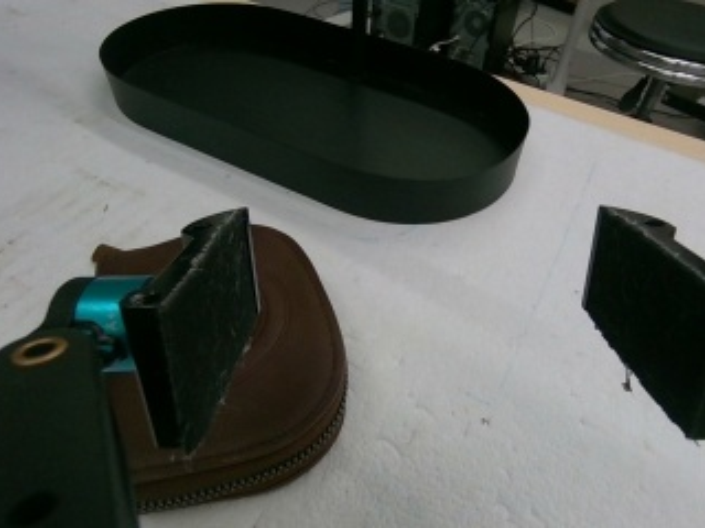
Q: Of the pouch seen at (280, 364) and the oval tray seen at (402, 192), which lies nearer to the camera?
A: the pouch
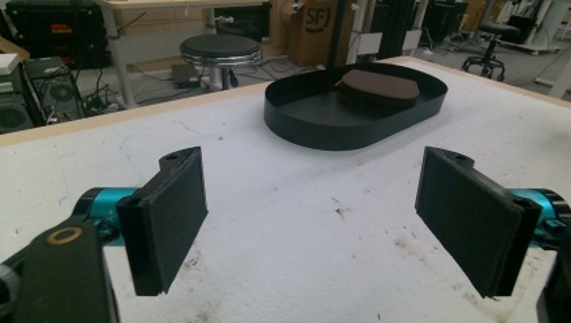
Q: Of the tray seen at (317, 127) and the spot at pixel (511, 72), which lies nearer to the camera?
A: the tray seen at (317, 127)
